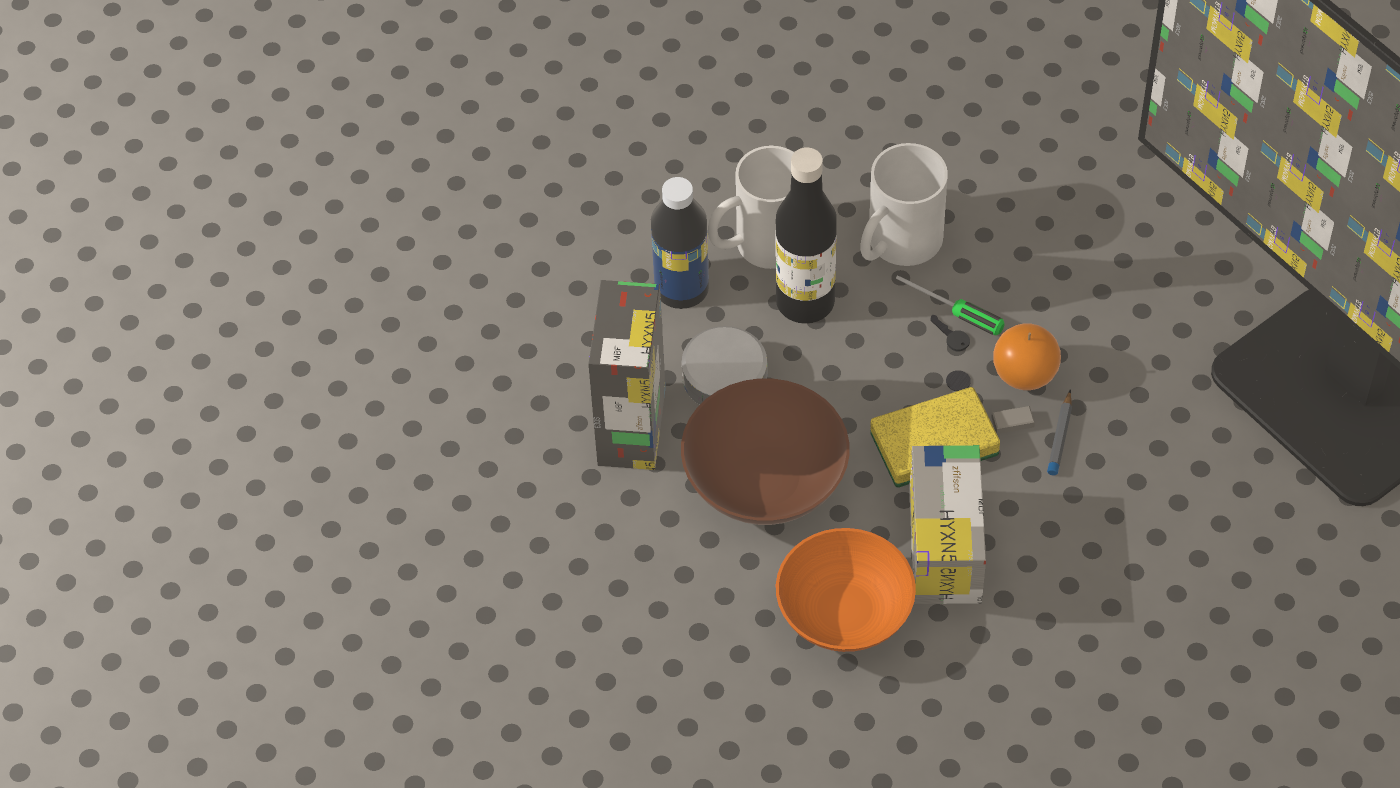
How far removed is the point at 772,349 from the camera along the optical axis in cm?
320.7

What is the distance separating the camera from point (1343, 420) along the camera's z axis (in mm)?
3133

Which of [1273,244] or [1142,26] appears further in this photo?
[1142,26]

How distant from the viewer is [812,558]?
9.992 ft

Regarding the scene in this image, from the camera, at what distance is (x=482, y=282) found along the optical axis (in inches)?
128.39

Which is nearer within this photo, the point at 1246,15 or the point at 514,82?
the point at 1246,15

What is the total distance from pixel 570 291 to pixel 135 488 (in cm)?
48.2

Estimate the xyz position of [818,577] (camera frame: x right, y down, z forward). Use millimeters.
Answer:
(114, 176, 3050)

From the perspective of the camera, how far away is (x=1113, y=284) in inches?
127.66

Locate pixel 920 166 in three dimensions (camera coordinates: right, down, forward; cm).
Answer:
(22.4, -23.1, 323.8)

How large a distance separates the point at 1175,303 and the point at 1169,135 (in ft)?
0.615

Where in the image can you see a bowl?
(845, 589)

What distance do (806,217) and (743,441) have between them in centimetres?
23.1

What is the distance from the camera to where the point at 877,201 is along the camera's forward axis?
319.9 cm

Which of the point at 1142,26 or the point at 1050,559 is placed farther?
the point at 1142,26

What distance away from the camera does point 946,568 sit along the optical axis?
298.4cm

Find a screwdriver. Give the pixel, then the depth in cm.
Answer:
[967,312], 320.5 cm

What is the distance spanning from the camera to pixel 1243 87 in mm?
2979

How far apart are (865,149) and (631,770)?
2.500 feet
